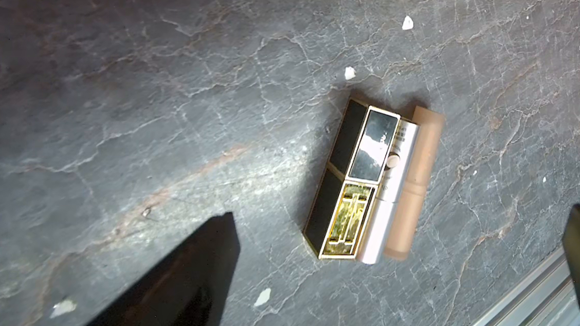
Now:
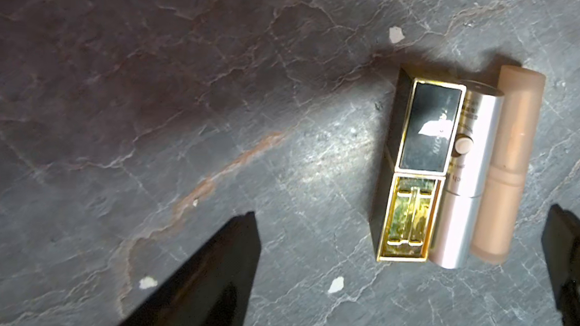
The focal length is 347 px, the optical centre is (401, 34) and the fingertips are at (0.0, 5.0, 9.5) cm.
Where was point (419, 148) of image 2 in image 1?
[364, 161]
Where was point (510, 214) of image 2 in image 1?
[414, 220]
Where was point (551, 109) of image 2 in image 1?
[441, 142]
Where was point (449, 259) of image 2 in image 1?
[369, 258]
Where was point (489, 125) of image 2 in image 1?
[410, 147]
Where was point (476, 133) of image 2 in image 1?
[402, 152]
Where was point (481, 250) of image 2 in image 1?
[392, 251]
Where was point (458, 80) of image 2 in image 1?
[391, 112]
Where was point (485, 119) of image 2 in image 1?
[408, 141]
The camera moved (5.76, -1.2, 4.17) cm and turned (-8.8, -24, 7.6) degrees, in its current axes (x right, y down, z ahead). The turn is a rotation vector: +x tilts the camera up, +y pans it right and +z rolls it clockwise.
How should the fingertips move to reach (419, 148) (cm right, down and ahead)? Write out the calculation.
Same point in image 1: (364, 161)
Lens distortion: small
Without the rotation = (364, 161) rotated by (8.8, 24, -7.6) degrees = (526, 102)
Shift in x = 526 - 419 = 107 px
Pixels from centre = 526 - 401 = 125 px
Depth = (focal length * move right - pixels from centre * move ahead) / shift = (347 * 5.76 - 125 * 4.17) / 107 = (1998.72 - 521.25) / 107 = 1477.47 / 107 = 13.8 cm
Right of the camera ≈ 0.7 cm
Down from the camera ≈ 4.3 cm
Offset = (right, down, depth) - fingertips = (0.7, 4.3, 13.8) - (0.0, 5.0, 9.5) = (0.7, -0.7, 4.3) cm
Between the fingers? no
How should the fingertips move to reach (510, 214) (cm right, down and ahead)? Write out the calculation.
Same point in image 1: (414, 220)
Lens distortion: small
Without the rotation = (414, 220) rotated by (8.8, 24, -7.6) degrees = (588, 160)
Shift in x = 588 - 510 = 78 px
Pixels from centre = 588 - 401 = 187 px
Depth = (focal length * move right - pixels from centre * move ahead) / shift = (347 * 5.76 - 187 * 4.17) / 78 = (1998.72 - 779.79) / 78 = 1218.93 / 78 = 15.6 cm
Right of the camera ≈ 4.9 cm
Down from the camera ≈ 7.6 cm
Offset = (right, down, depth) - fingertips = (4.9, 7.6, 15.6) - (0.0, 5.0, 9.5) = (4.9, 2.6, 6.1) cm
Between the fingers? no
